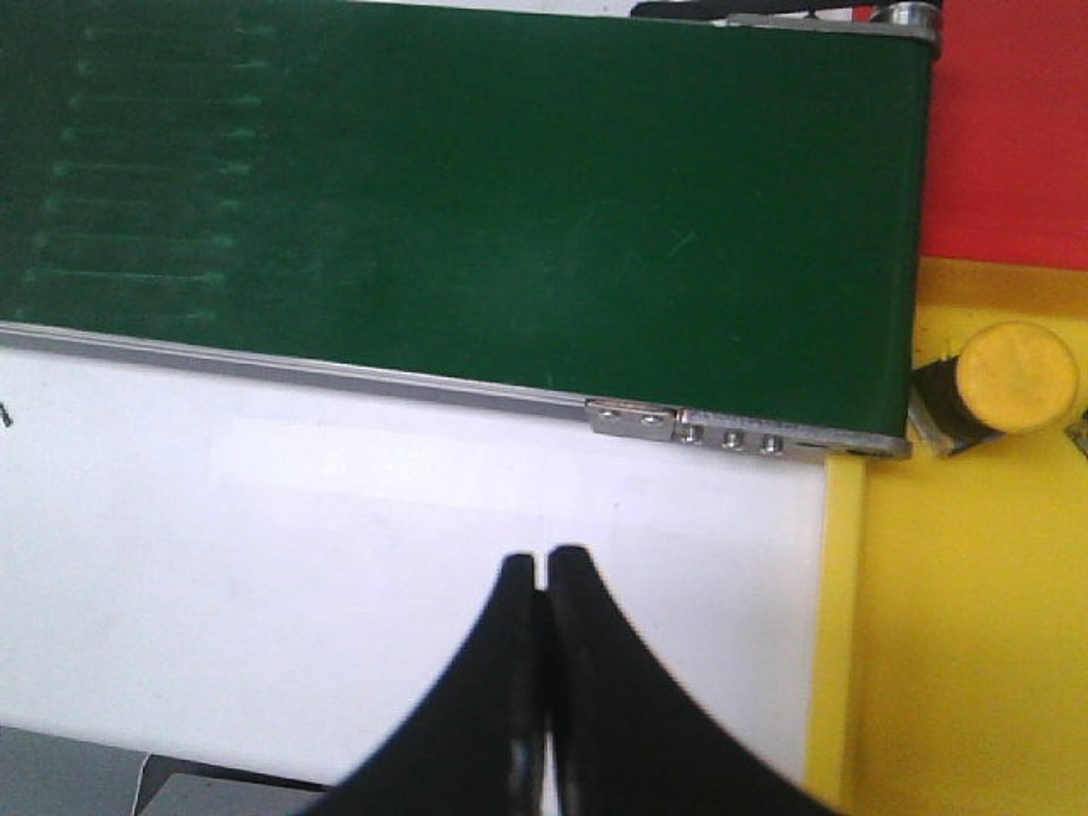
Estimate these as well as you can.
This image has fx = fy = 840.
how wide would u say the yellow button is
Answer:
Approx. 0.04 m.
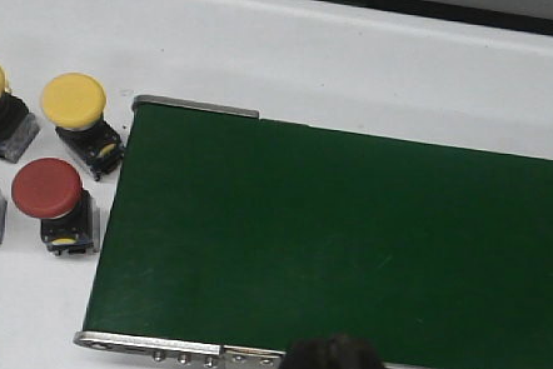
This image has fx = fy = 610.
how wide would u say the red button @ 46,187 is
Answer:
Approx. 0.04 m.
